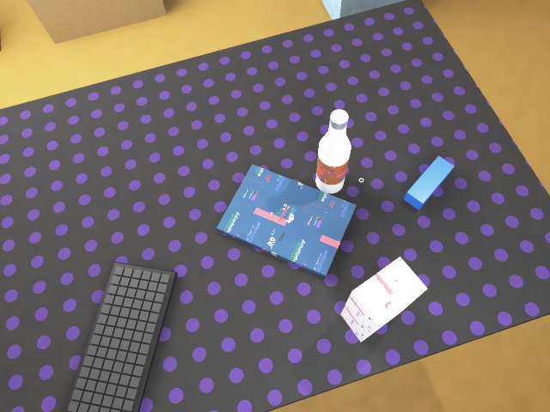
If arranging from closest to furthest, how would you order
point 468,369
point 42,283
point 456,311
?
point 456,311 < point 42,283 < point 468,369

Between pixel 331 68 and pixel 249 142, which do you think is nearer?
pixel 249 142

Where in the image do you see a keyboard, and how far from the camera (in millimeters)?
(122, 341), 796 millimeters

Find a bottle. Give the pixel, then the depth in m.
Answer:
(333,154), 0.787 m

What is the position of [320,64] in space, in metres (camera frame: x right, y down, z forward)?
(0.111, -0.349, 1.070)

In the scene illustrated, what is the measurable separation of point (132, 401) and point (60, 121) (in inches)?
26.17

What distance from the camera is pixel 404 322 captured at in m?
0.804

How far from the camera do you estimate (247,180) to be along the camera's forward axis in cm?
92.6

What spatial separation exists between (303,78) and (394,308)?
63.3 centimetres

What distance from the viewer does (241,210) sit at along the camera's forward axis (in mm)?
897

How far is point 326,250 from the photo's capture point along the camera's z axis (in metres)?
0.853

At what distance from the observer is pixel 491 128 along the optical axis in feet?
3.185

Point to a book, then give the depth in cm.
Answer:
[287, 220], 88.4 cm

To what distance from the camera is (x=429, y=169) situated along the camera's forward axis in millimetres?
898

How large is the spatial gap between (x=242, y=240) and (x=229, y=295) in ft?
0.371

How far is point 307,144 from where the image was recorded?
0.975 meters

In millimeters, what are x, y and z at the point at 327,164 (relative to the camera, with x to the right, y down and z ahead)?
(99, -78, 815)

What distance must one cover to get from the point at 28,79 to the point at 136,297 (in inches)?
74.46

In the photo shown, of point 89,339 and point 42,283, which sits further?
point 42,283

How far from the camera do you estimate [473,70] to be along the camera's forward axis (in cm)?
210.7

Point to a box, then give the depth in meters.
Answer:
(381,299), 0.638 meters
